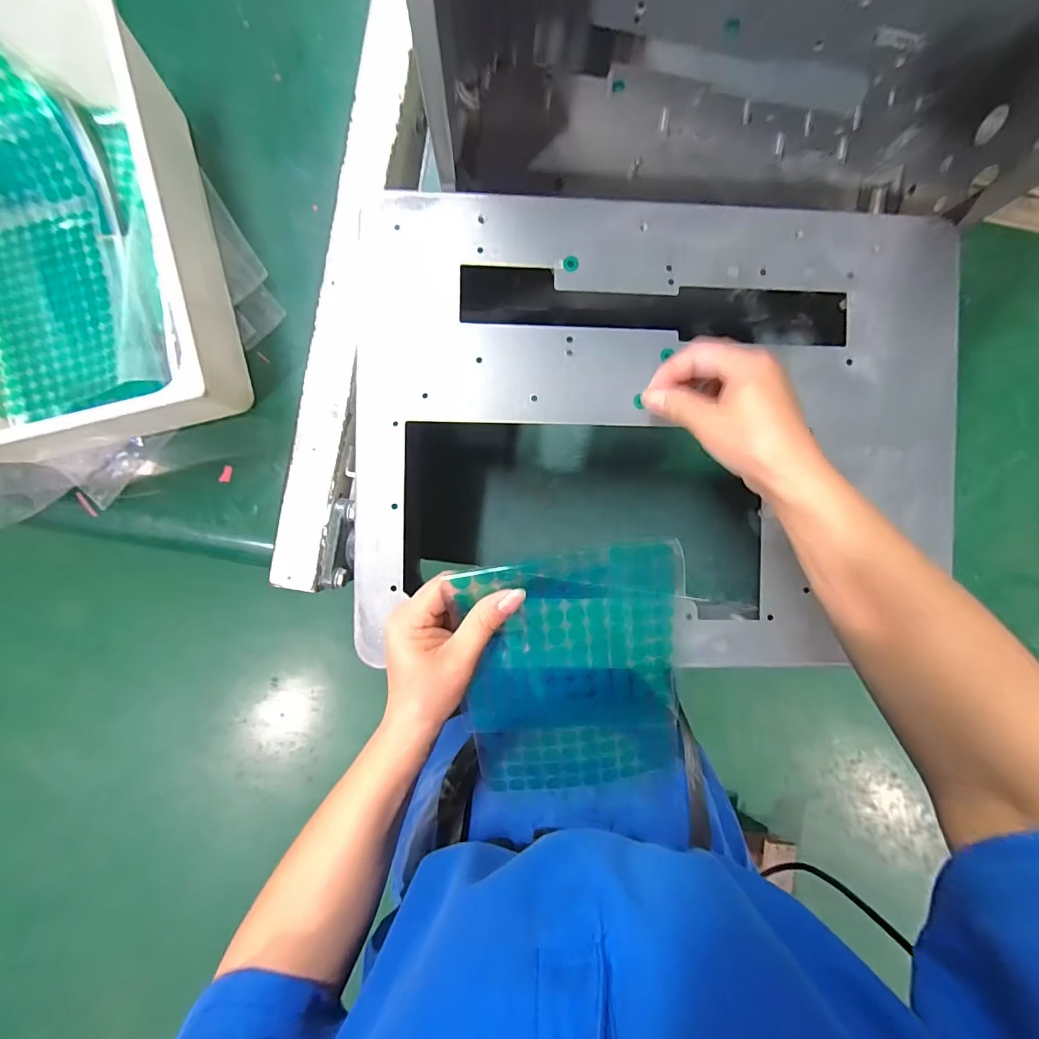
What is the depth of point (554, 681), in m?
0.282
